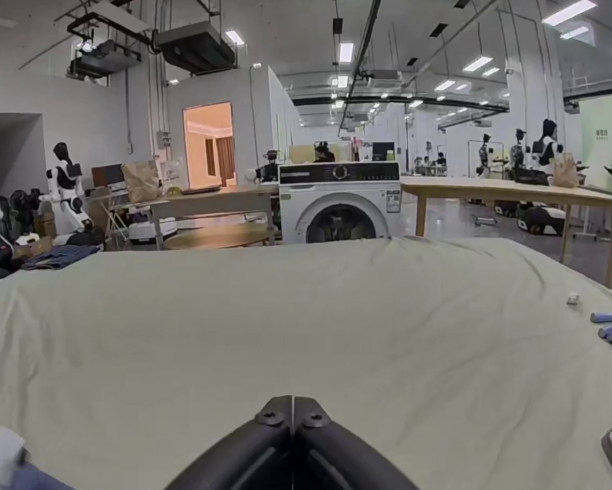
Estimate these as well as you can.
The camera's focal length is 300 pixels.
Which is more close to camera, point [226, 127] or point [227, 262]? Tell me briefly.
The nearer one is point [227, 262].

Estimate the camera's range to point [503, 469]. Use m. Tell me briefly.
0.19 m.

What's the z-distance of point [396, 9] from the camera? Use m. Tell me briefly.
The camera is 6.31 m from point [396, 9].

